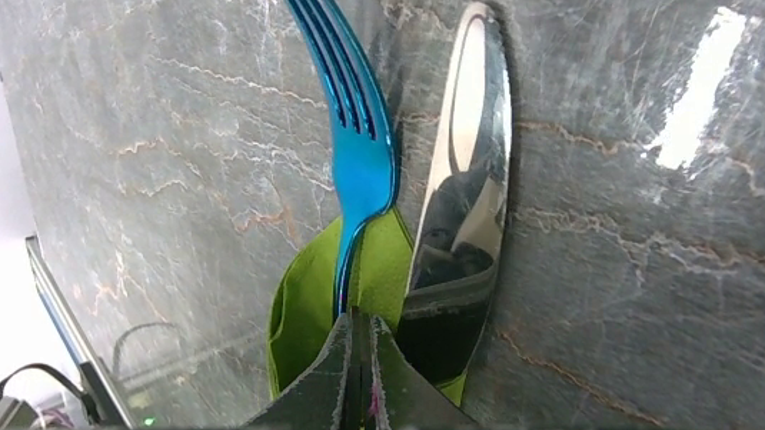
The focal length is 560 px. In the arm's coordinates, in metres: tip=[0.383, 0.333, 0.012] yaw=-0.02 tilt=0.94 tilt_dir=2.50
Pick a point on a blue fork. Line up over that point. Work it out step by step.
Blue fork: pixel (352, 149)
Going straight down, the gripper lands at: (378, 321)
Gap right in the picture ≈ -0.002 m
Gap up in the picture ≈ 0.047 m
Picture right, in the arm's axes = (cos(yaw), sin(yaw)) = (cos(-0.02), sin(-0.02)) = (1.000, -0.020)
Picture up, in the arm's axes = (-sin(yaw), cos(yaw)) = (0.020, 1.000)
Move = gap right × picture right + gap up × picture up = -0.002 × (1.000, -0.020) + 0.047 × (0.020, 1.000) = (-0.001, 0.047) m
New position = tip + move = (0.383, 0.333) + (-0.001, 0.047) = (0.382, 0.380) m
Distance to move = √((-0.001)² + 0.047²) = 0.047 m
Already lined up (within 0.02 m)? 0.047 ≥ 0.02, so no
